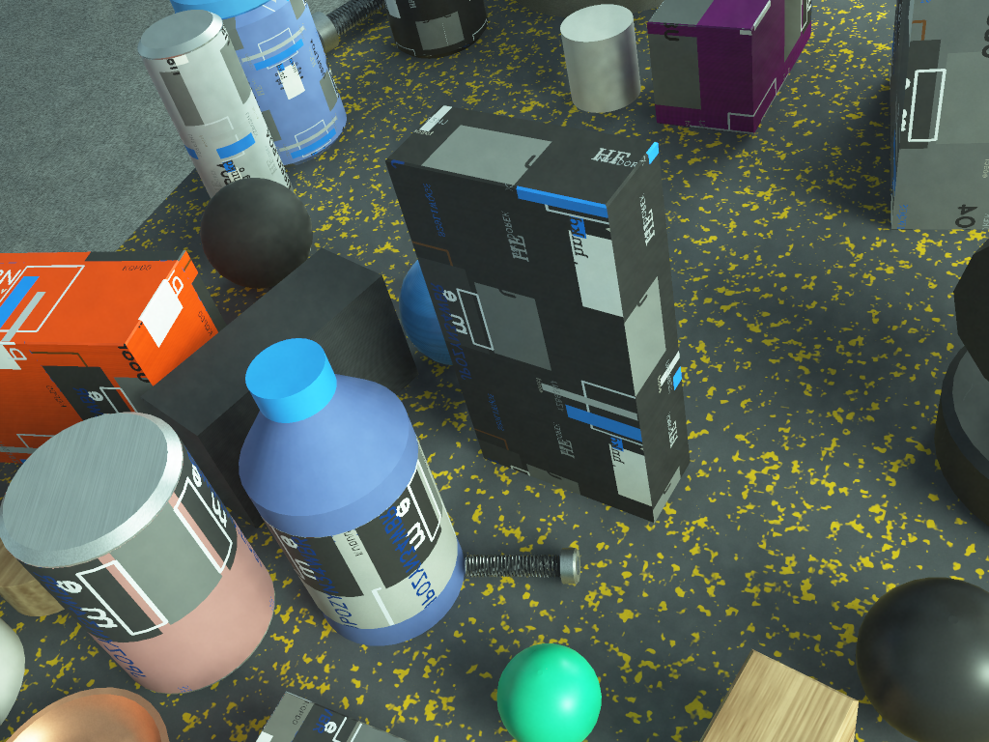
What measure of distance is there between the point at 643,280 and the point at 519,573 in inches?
5.82

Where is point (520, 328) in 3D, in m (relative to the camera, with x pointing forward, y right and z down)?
(0.401, 0.010, -0.017)

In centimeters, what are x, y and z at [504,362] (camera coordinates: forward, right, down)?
(42.5, 0.4, -0.3)

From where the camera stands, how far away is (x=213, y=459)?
458 millimetres

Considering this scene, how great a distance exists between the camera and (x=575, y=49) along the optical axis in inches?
26.03

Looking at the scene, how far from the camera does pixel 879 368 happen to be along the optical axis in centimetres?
48.7

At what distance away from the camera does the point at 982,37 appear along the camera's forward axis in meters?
0.462

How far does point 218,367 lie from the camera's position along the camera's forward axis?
47.5 centimetres

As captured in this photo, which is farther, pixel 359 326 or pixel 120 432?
pixel 359 326

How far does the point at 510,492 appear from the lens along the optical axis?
18.93 inches

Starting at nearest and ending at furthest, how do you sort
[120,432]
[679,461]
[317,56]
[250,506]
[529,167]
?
[529,167] < [120,432] < [679,461] < [250,506] < [317,56]

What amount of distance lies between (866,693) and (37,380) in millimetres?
399

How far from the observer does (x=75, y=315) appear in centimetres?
48.2

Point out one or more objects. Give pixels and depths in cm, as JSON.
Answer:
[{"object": "can", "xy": [139, 551], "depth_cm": 37.3}, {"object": "box", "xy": [723, 59], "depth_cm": 60.8}]

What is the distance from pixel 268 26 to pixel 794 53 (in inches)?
13.69

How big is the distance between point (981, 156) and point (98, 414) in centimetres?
46.4

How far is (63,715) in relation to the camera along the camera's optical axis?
0.430 meters
